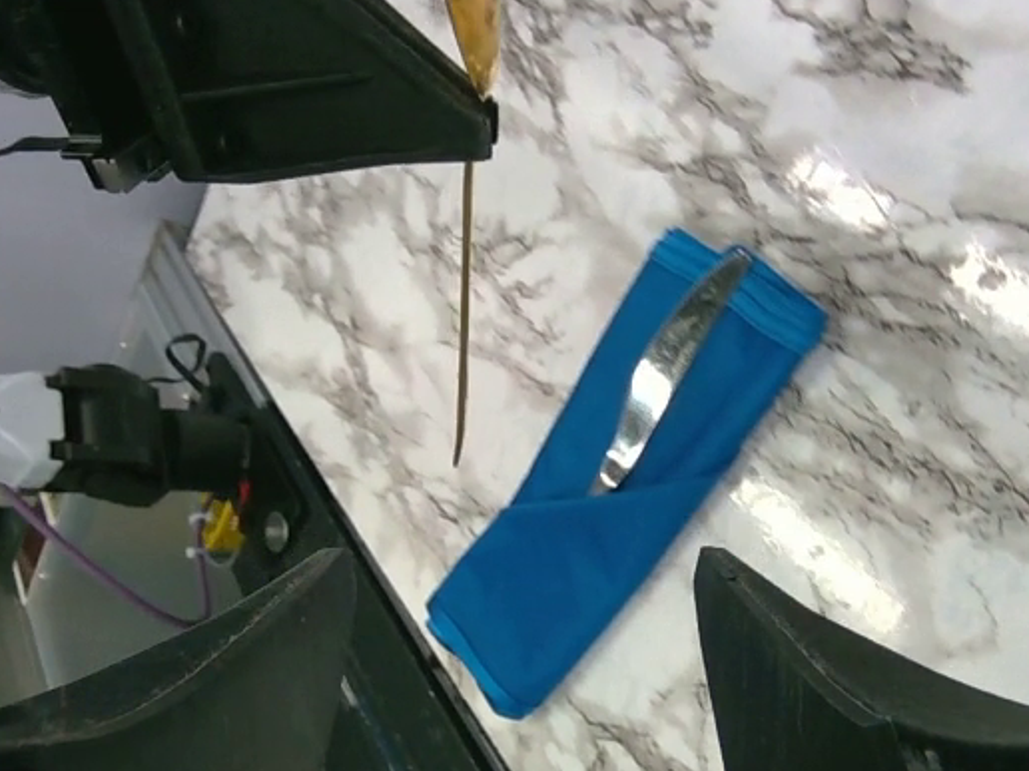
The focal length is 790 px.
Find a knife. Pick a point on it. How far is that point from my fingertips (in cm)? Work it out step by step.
Where the fingertips would meet: pixel (521, 568), depth: about 14.9 cm
Knife: pixel (671, 351), depth: about 35.0 cm
Ahead = object depth - fingertip depth = 35.0 - 14.9 = 20.1 cm
Right of the fingertips: about 5.8 cm
Down from the fingertips: about -7.0 cm
Straight-line distance = sqrt(ahead^2 + right^2 + down^2) = sqrt(20.1^2 + 5.8^2 + (-7.0)^2) = 22.1 cm
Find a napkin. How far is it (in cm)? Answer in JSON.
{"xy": [555, 568], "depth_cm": 38.0}
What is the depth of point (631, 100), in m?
0.387
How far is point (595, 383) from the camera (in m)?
0.377
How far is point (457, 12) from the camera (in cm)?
18.4
